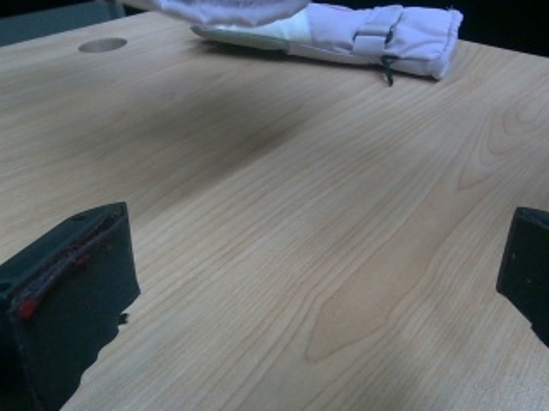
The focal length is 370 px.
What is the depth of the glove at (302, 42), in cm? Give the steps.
True span ≈ 20.4 cm
Edges: (221, 41), (453, 46)
Span in the image = √((453 - 221)² + (46 - 41)²) = 232 px
Depth = focal length · true span / span in the image = 370 · 20.4 / 232 = 32.5 cm
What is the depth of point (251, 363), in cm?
13.0
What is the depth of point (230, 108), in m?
0.279
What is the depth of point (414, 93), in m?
0.294
